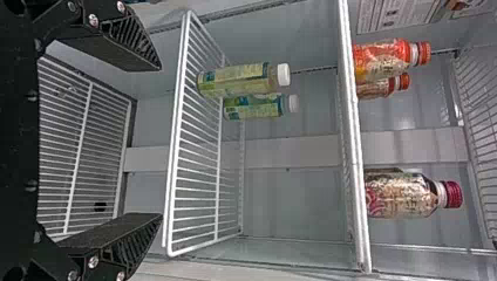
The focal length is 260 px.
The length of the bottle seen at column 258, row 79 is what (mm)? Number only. 180
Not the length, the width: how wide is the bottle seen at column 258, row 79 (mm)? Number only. 54
